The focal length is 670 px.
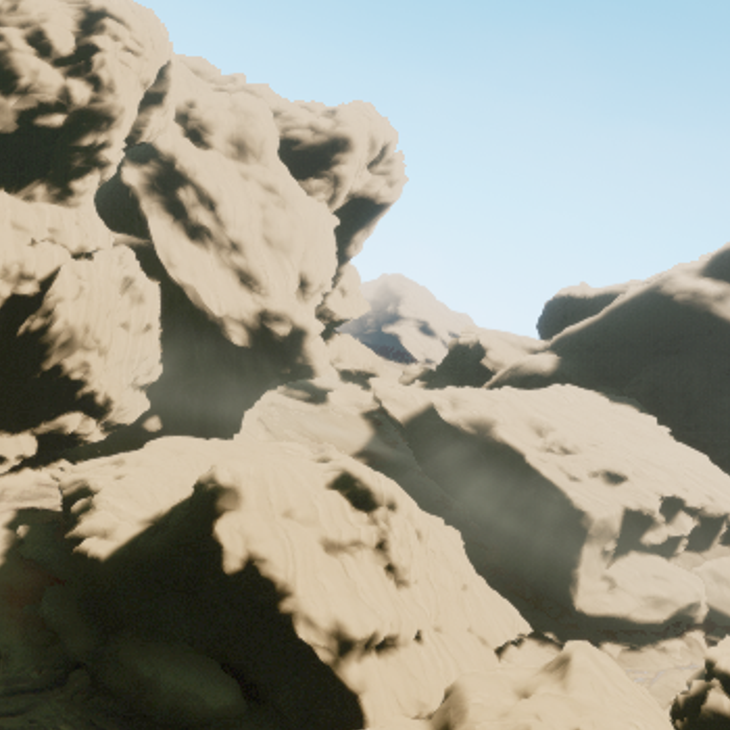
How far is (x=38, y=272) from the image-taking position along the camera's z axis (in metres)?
46.5

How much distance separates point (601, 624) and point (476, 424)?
2174cm

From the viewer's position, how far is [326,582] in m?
32.8

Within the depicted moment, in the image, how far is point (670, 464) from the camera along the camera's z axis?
67.4m

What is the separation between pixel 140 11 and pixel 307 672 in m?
53.5

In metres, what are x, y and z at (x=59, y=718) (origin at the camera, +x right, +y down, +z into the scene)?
(-13.42, 15.30, 28.99)

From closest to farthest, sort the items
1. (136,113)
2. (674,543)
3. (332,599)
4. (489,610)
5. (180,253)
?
1. (332,599)
2. (489,610)
3. (136,113)
4. (674,543)
5. (180,253)

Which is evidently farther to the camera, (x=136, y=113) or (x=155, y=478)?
(x=136, y=113)

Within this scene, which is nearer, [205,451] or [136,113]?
[205,451]

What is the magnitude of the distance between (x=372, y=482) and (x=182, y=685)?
13.5 meters

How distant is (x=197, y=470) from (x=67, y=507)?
8481mm

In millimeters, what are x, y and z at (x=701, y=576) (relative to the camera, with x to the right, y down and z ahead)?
(28433, 17881, 61312)

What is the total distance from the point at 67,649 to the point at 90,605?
2.24 m

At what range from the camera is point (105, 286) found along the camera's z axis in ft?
170

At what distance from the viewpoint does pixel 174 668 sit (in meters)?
31.7

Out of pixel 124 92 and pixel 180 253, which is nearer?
pixel 124 92

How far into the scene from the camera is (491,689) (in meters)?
25.3

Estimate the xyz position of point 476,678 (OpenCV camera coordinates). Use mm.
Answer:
(3958, 11529, 25992)

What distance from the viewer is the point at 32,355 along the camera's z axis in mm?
47261

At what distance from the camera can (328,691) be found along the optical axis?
31.8 m

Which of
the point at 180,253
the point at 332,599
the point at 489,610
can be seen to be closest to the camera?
the point at 332,599

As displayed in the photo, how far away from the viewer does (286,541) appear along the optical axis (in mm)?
32026

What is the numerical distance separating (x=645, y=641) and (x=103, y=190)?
69.1 metres
